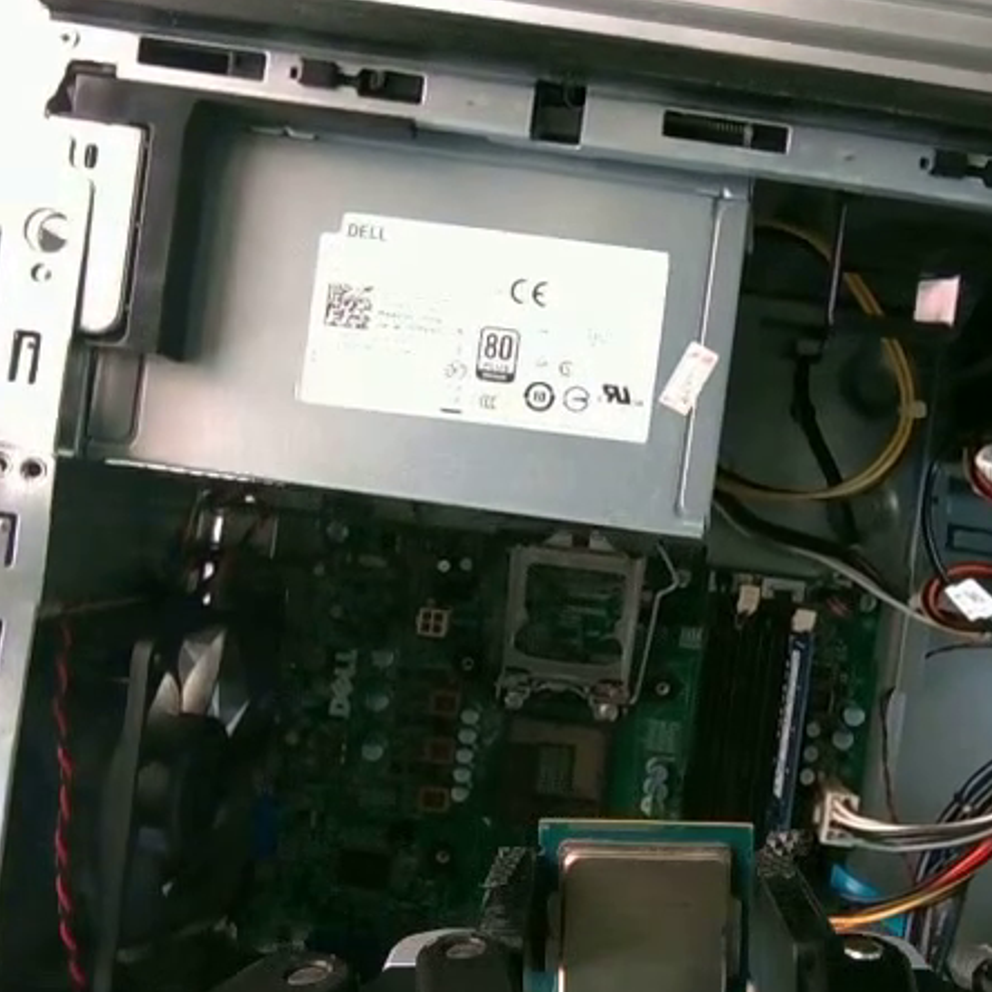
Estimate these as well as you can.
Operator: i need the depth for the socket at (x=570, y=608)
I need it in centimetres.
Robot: 34.0 centimetres.
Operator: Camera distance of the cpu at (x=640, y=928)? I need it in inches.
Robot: 6.0 inches.
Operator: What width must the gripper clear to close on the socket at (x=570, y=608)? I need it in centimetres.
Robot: 5.0 centimetres.
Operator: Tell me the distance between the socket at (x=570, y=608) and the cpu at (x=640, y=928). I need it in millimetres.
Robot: 193 millimetres.
